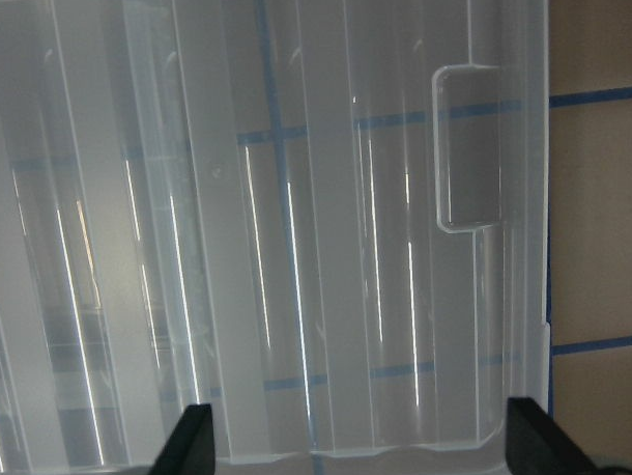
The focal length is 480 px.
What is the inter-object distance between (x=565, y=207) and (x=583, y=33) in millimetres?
155

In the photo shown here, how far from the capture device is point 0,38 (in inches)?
15.93

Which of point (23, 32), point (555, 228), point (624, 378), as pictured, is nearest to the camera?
point (23, 32)

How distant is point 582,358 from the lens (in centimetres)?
47.7

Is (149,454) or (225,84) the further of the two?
(149,454)

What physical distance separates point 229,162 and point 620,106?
1.171ft

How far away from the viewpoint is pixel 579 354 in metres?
0.476

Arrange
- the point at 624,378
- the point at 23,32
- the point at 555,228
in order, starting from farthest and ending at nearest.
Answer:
the point at 624,378, the point at 555,228, the point at 23,32

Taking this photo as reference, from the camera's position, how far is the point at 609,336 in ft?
1.553

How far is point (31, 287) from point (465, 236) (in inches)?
15.80

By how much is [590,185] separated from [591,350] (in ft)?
0.541

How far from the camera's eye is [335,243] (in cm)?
45.0

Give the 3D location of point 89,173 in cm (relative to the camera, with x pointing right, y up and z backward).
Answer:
(-19.9, 5.6, -42.6)

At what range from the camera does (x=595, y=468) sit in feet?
0.362

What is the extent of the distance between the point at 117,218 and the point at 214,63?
0.161 m

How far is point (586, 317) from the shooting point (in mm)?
469

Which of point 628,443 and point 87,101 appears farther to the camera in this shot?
point 628,443

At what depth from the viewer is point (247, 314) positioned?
458 mm

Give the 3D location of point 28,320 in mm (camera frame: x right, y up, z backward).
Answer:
(-265, -77, -446)

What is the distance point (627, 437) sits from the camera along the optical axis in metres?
0.495

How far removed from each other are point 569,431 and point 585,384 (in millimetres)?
55

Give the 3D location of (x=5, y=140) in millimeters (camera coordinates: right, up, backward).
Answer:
(-269, 84, -419)

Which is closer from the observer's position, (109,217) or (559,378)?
(109,217)
